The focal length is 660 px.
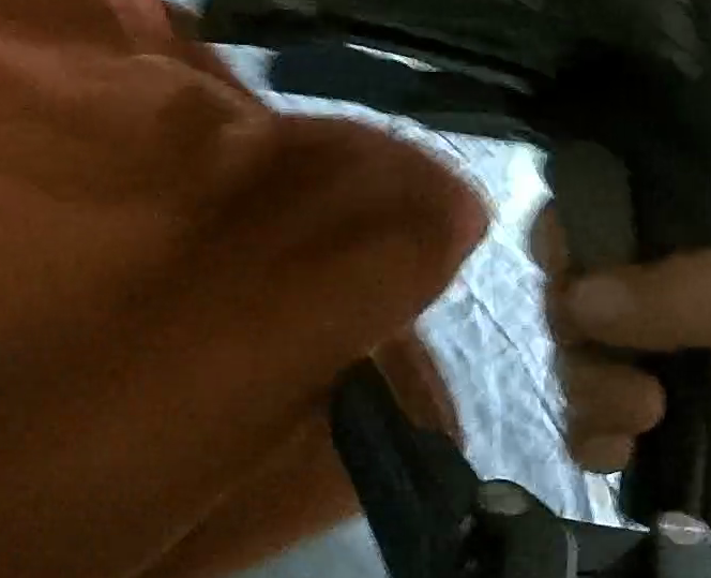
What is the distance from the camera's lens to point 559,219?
156 millimetres

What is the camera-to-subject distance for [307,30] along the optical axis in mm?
141

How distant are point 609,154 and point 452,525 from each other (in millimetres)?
92

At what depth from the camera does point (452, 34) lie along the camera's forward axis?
130mm

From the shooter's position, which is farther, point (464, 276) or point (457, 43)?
point (464, 276)

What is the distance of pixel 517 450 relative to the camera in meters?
0.230

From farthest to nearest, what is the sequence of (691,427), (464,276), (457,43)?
(464,276), (691,427), (457,43)

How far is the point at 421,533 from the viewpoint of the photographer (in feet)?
0.294

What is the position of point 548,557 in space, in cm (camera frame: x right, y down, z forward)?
(2.7, 3.4, 7.9)

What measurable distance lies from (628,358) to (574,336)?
0.052 feet

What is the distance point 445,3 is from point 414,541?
0.328ft

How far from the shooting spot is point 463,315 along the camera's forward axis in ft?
0.845

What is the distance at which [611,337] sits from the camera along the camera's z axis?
0.148 m

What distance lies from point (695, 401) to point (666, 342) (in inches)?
0.92

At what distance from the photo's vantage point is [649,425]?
0.507 feet

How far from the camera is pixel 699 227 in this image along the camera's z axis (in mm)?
136

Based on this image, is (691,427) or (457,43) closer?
(457,43)

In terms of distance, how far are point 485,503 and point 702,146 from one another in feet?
0.303

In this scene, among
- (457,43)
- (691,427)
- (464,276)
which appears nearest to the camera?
(457,43)

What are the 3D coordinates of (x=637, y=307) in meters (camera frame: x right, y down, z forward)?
(0.064, 0.006, 0.141)

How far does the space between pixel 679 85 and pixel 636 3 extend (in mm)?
20

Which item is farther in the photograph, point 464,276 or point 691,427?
point 464,276

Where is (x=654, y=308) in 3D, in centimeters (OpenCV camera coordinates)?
(6.8, 0.6, 13.9)
